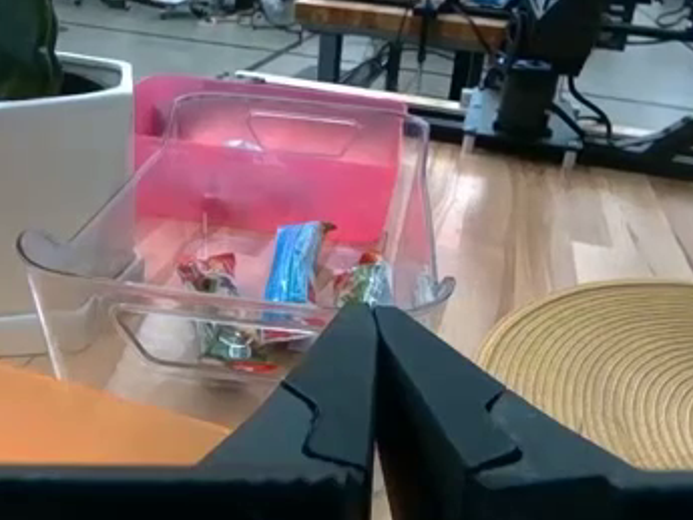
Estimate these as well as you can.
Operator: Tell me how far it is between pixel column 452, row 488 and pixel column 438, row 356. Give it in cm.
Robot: 2 cm
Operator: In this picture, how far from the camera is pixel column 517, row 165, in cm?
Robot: 70 cm
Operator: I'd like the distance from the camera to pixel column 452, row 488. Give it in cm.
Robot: 6 cm
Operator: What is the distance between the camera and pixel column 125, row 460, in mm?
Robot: 245 mm
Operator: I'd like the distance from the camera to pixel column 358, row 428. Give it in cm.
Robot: 7 cm
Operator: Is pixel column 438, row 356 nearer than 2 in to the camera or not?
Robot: no
